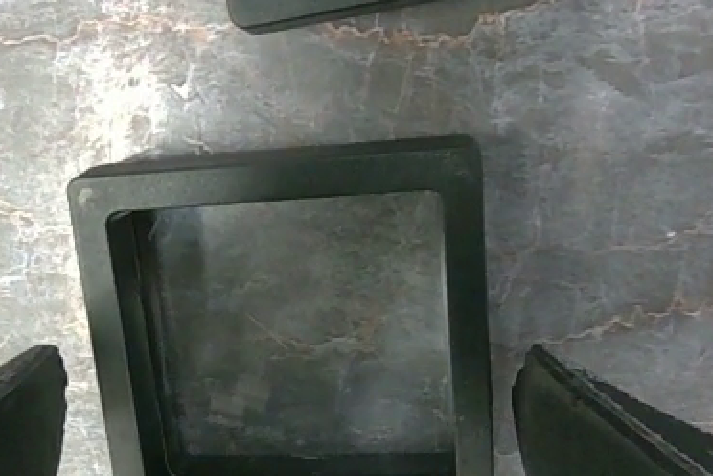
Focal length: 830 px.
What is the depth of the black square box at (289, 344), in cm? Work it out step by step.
Real size ≈ 7.2 cm
Edge pixels: (94, 354), (487, 335)
Size in pixels = √((487 - 94)² + (354 - 335)²) = 393 px
Distance = focal length · real size / size in pixels = 830 · 7.2 / 393 = 15.2 cm
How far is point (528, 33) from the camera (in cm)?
14.1
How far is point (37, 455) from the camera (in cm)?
13.3
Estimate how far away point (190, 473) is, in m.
0.171
